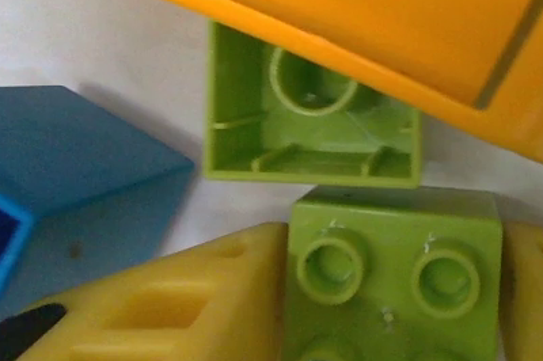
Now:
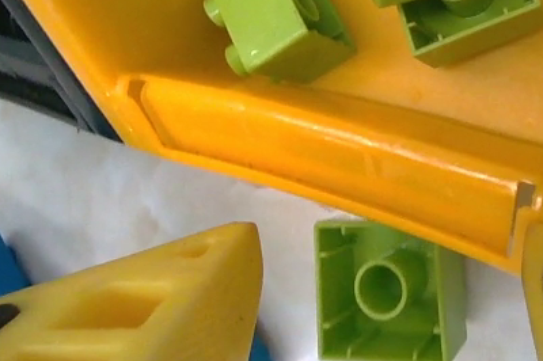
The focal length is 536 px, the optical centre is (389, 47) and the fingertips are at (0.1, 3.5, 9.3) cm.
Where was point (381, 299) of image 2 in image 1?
[312, 93]
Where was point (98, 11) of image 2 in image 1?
out of view
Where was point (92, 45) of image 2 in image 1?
out of view
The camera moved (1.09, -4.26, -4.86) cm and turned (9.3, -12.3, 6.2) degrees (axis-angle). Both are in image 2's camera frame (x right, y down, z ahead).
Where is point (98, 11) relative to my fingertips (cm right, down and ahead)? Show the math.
Same point in image 1: out of view, so can't triangulate
Depth by eye ≈ 11.9 cm
Right of the camera = (x − centre x) × depth / focal length = (98 − 389) × 11.9 / 536 = -6.5 cm
Down from the camera = (y − centre y) × depth / focal length = (11 − 47) × 11.9 / 536 = -0.8 cm
Offset = (right, down, depth) − fingertips = (-6.5, -0.8, 11.9) − (0.1, 3.5, 9.3) = (-6.6, -4.3, 2.6) cm
Would closing now pinch that exact spot? no
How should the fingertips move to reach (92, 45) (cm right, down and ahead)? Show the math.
Same point in image 1: out of view, so can't triangulate
Depth by eye ≈ 11.9 cm
Right of the camera = (x − centre x) × depth / focal length = (92 − 389) × 11.9 / 536 = -6.6 cm
Down from the camera = (y − centre y) × depth / focal length = (45 − 47) × 11.9 / 536 = 0.0 cm
Offset = (right, down, depth) − fingertips = (-6.6, 0.0, 11.9) − (0.1, 3.5, 9.3) = (-6.7, -3.5, 2.6) cm
Would closing now pinch that exact spot? no
